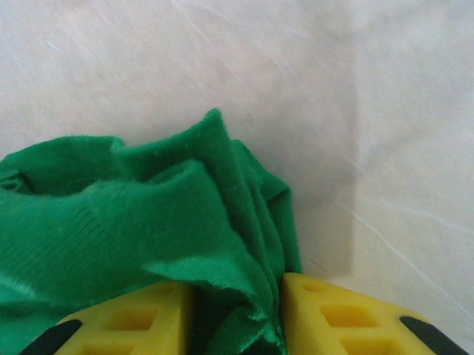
tool tip to the t-shirt seen at (133,214), distance please

4.7cm

